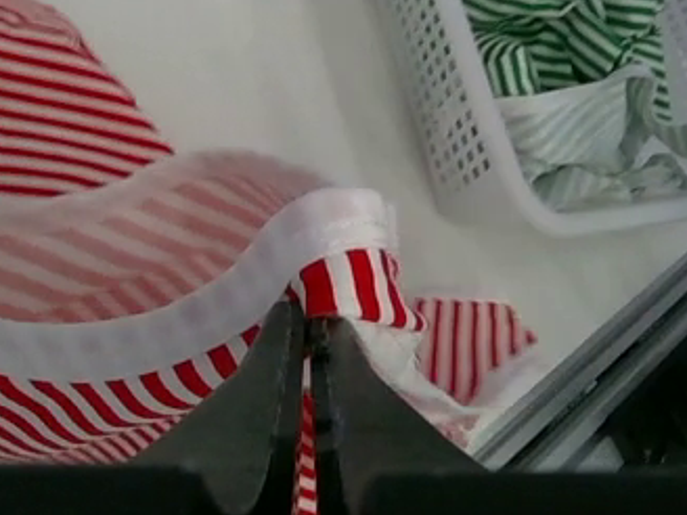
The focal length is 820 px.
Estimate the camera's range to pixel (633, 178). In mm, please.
Approx. 546mm
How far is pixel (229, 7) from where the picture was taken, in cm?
Approx. 49.7cm
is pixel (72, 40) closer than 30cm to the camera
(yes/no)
No
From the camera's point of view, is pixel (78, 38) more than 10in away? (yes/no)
Yes
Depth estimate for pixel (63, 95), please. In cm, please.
Approx. 41.4cm
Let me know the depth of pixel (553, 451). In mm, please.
Approx. 527mm
